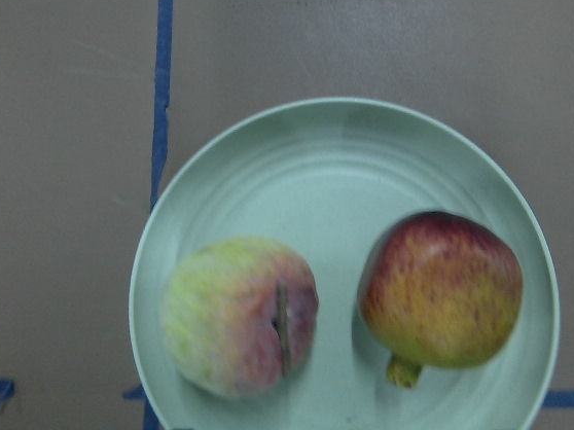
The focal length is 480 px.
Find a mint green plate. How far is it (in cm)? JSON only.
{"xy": [316, 175], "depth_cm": 28.7}
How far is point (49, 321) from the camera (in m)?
0.299
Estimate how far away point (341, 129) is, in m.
0.281
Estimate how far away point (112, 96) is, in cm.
31.3
